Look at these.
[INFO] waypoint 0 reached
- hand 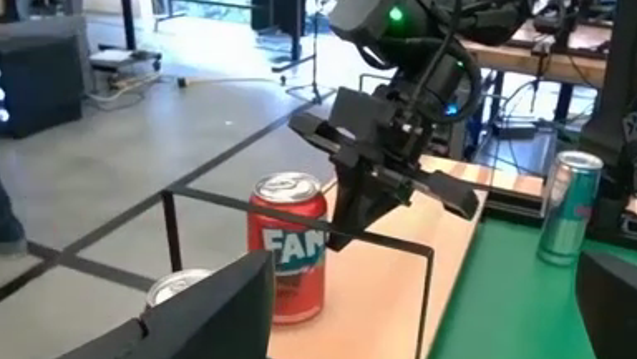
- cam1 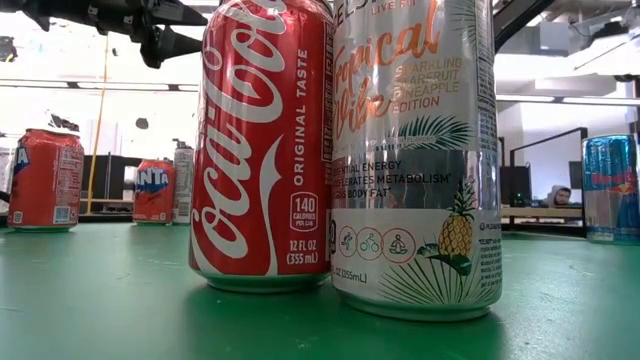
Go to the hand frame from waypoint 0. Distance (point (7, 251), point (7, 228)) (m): 0.09
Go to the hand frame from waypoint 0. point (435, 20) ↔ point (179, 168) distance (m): 2.32
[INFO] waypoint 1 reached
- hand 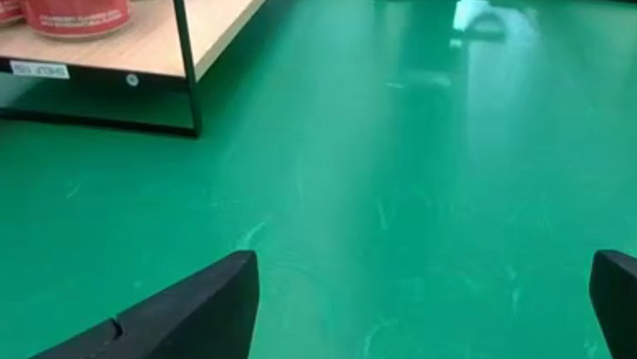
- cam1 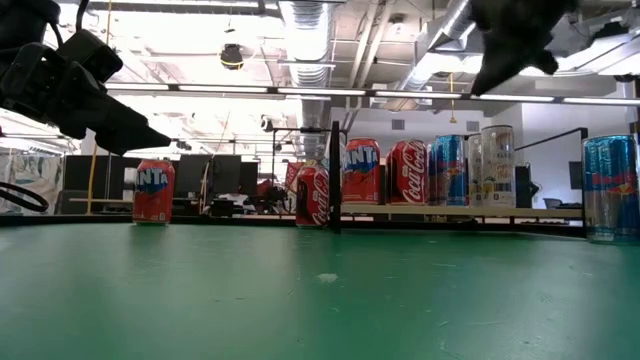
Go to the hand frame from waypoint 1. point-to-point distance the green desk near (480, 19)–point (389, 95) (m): 0.22
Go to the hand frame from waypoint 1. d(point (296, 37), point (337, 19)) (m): 0.07
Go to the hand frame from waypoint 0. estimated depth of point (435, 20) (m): 0.43
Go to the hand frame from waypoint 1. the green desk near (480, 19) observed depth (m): 0.58
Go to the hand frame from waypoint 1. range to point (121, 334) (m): 0.07
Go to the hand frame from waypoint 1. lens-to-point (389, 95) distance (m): 0.43
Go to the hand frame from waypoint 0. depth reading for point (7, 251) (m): 1.98
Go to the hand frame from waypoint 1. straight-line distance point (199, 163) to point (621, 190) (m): 0.28
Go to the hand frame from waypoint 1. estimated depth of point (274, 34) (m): 0.53
